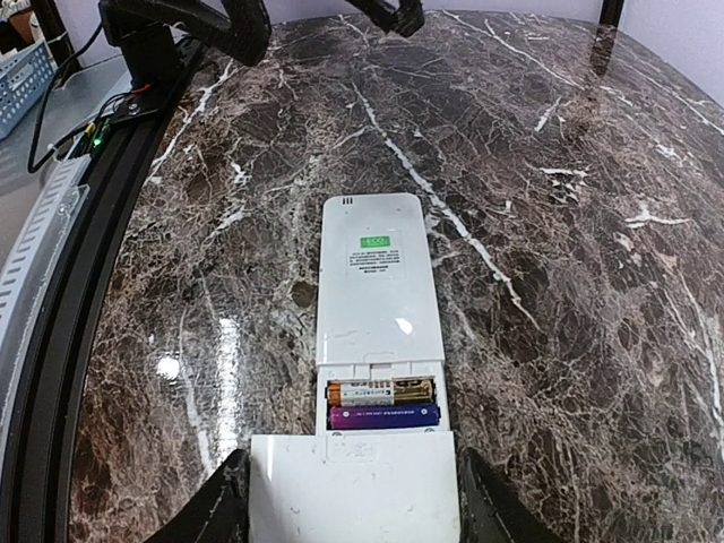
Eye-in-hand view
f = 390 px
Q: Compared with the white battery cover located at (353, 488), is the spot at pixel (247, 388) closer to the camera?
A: no
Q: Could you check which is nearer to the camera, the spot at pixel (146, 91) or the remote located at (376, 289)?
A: remote located at (376, 289)
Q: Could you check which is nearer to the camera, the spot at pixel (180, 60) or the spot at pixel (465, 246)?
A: spot at pixel (465, 246)
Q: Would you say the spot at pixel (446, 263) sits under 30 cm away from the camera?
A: yes
